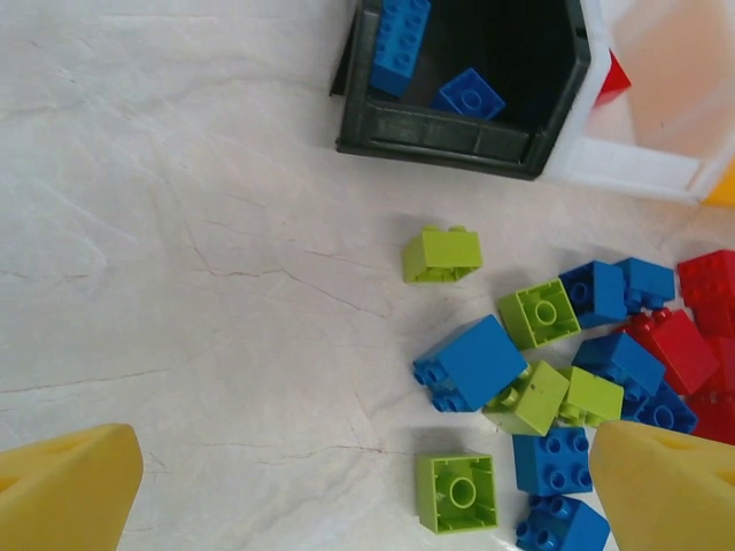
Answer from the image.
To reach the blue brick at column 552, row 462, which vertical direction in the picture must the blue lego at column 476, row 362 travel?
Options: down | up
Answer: down
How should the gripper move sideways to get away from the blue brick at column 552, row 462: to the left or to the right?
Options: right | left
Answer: left
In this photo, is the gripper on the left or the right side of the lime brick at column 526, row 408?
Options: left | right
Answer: left
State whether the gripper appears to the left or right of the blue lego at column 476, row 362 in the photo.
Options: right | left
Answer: left
